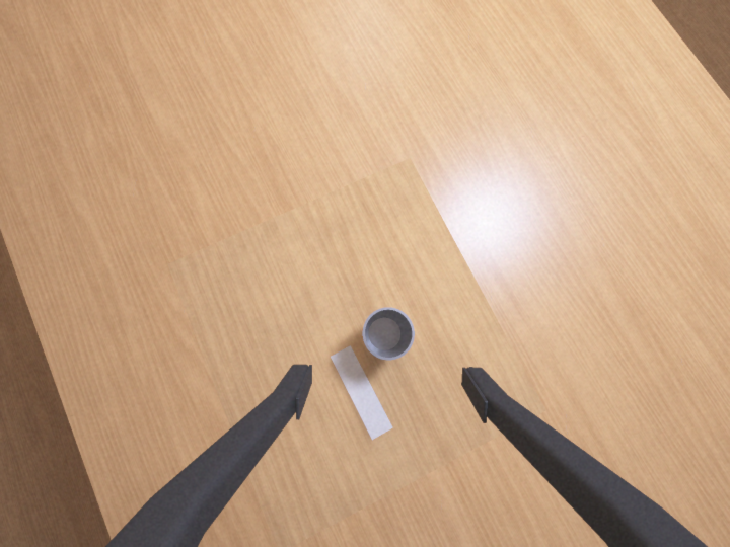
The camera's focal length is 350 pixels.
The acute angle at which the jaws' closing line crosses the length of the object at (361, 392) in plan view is 61 deg.
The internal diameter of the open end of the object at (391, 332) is 6 centimetres.
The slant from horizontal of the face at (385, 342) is 0 deg.
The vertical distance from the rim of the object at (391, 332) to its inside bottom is 6 centimetres.
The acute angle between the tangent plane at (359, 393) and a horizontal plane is 0 deg.
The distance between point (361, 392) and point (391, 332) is 9 centimetres.
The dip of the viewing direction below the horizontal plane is 80 deg.
